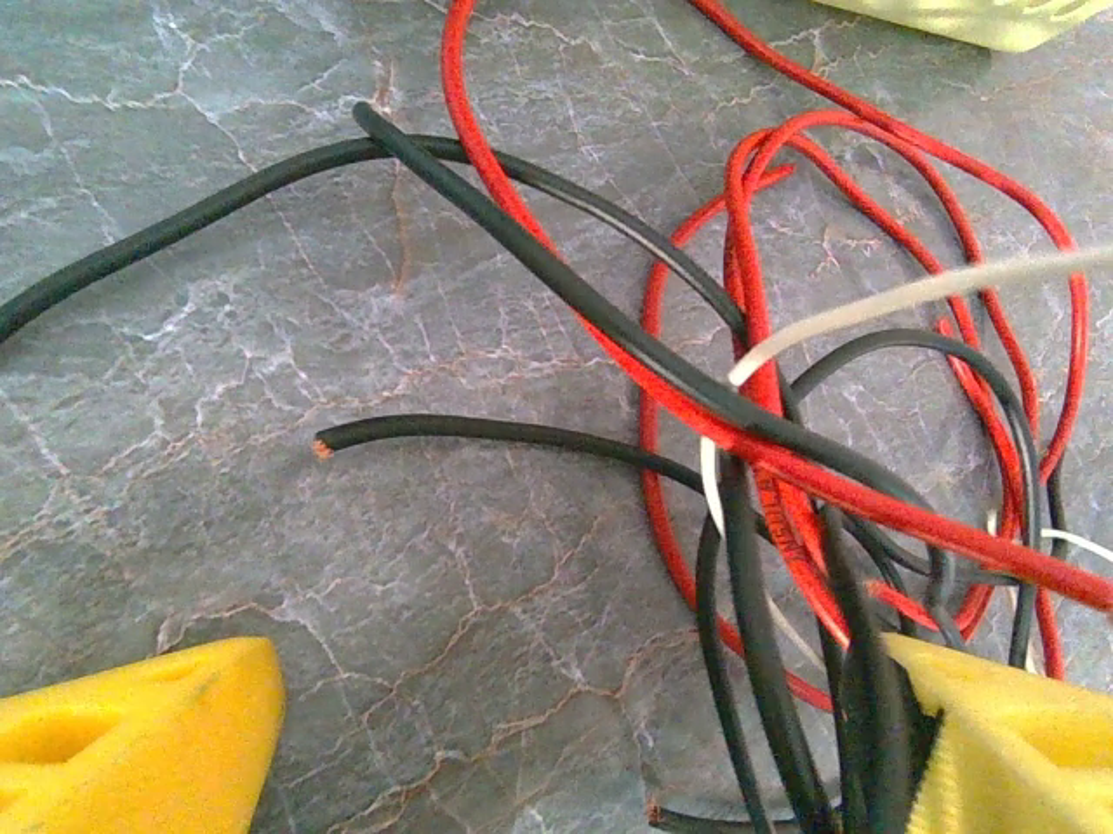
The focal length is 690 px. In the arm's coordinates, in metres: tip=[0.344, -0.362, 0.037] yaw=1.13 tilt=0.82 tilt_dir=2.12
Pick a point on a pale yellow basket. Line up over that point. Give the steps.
Pale yellow basket: at (1021, 25)
Where the gripper would land: (493, 655)
Error right in the image ≈ 0.159 m
Error up in the image ≈ 0.169 m
Image right, in the arm's axes = (cos(yaw), sin(yaw)) = (cos(1.13), sin(1.13)) = (0.427, 0.904)
Image up, in the arm's axes = (-sin(yaw), cos(yaw)) = (-0.904, 0.427)
Move = error right * image right + error up * image up = 0.159 * (0.427, 0.904) + 0.169 * (-0.904, 0.427) = (-0.085, 0.216) m
New position = tip + move = (0.344, -0.362) + (-0.085, 0.216) = (0.259, -0.146) m
Distance to move = sqrt((-0.085)^2 + 0.216^2) = 0.232 m
Already lined up (within 0.02 m)? 0.232 >= 0.02, so no
